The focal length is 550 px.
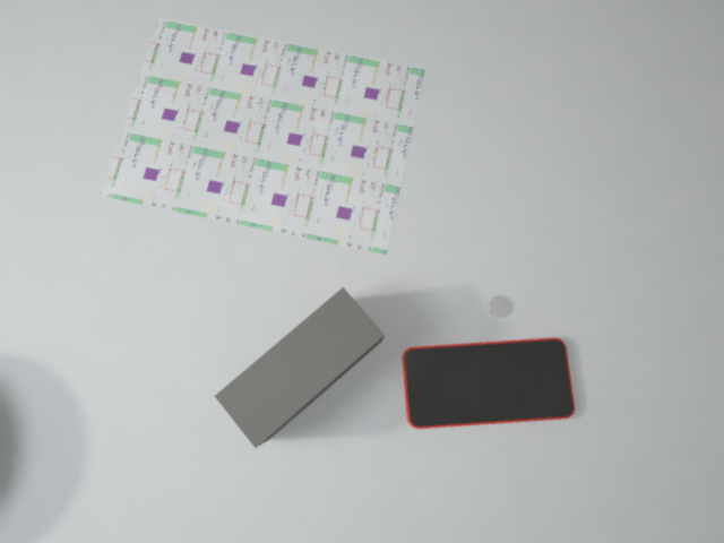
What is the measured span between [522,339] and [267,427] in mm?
248

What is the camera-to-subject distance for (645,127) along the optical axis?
1.883ft

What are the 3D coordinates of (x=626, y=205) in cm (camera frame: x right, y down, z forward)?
(26.7, -6.7, 55.7)

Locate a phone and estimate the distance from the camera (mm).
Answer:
(488, 382), 513 mm

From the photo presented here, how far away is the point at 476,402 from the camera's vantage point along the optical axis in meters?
0.509

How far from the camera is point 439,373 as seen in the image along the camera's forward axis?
514 millimetres

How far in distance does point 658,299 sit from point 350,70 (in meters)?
0.390

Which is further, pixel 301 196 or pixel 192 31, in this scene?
pixel 192 31

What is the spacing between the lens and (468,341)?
1.735 ft

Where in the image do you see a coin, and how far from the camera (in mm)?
(499, 306), 534 mm

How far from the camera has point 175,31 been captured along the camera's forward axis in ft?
1.965

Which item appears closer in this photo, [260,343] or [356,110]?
[260,343]

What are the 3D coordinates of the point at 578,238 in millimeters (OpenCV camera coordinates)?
(216, -33, 550)

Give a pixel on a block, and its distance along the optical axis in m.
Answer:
(300, 368), 0.458 m

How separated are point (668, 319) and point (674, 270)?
5.0cm

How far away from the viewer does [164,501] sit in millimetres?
500

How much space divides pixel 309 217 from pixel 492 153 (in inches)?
7.89

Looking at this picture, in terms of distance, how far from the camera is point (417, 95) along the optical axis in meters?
0.582

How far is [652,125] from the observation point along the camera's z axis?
575mm
